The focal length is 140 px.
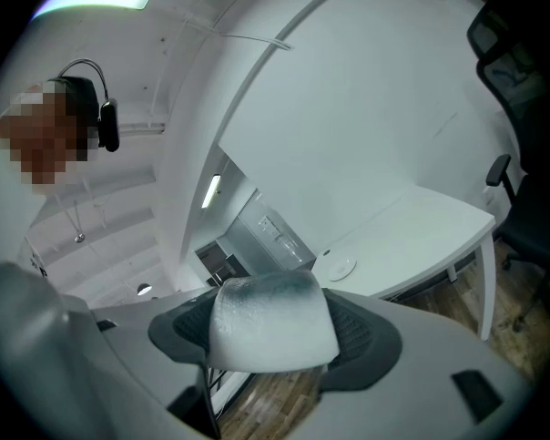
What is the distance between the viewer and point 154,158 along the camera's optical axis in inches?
82.38

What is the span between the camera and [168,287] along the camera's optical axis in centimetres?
560.5

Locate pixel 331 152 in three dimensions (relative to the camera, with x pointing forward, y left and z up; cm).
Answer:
(83.5, -38.4, 45.2)

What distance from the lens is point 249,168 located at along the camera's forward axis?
120.9 cm

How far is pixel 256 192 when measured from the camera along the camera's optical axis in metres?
3.91

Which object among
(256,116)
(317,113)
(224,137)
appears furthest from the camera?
(224,137)

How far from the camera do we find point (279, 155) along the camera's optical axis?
3.369 ft

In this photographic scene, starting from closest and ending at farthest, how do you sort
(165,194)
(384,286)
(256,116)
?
(384,286), (256,116), (165,194)

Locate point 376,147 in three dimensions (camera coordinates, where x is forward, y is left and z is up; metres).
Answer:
(0.685, -0.631, 0.450)

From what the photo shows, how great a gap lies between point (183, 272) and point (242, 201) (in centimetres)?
353.1

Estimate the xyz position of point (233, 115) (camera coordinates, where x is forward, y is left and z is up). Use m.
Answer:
(1.088, 0.386, 1.001)

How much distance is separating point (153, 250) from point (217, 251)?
267.0cm

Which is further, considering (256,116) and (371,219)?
(256,116)

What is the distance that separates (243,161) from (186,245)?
108.11 inches

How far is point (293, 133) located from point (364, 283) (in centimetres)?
101.3

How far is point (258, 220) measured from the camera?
4218mm

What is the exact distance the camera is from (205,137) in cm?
128.8

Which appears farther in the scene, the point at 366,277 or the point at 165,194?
the point at 165,194

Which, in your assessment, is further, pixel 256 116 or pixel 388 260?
pixel 256 116

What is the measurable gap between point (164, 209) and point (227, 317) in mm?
3568

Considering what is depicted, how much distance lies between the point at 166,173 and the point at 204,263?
3.56m

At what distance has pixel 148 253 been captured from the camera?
162.36 inches

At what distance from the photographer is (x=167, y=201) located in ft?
7.77
